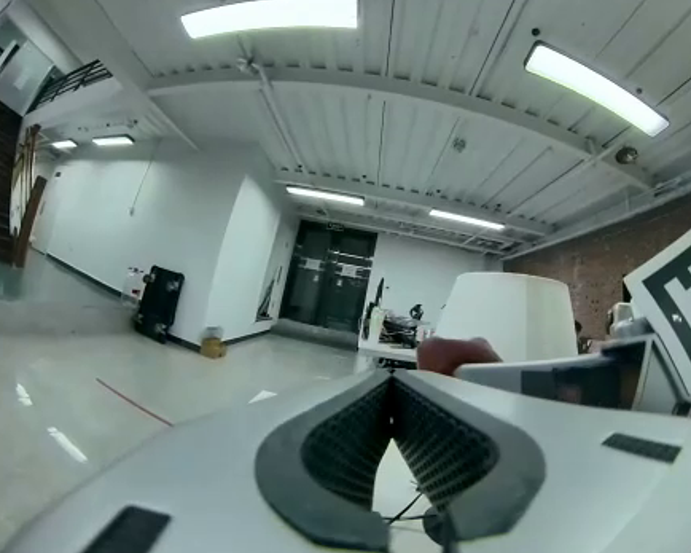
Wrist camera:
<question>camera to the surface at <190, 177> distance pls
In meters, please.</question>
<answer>I'd say 2.989 m.</answer>
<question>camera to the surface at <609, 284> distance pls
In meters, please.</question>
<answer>I'd say 1.986 m.</answer>
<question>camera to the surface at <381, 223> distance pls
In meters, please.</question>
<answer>I'd say 4.455 m.</answer>
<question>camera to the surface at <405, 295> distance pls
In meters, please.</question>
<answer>I'd say 4.414 m.</answer>
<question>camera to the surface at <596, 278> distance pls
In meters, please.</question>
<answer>I'd say 2.213 m.</answer>
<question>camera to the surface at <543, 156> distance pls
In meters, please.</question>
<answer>I'd say 1.867 m.</answer>
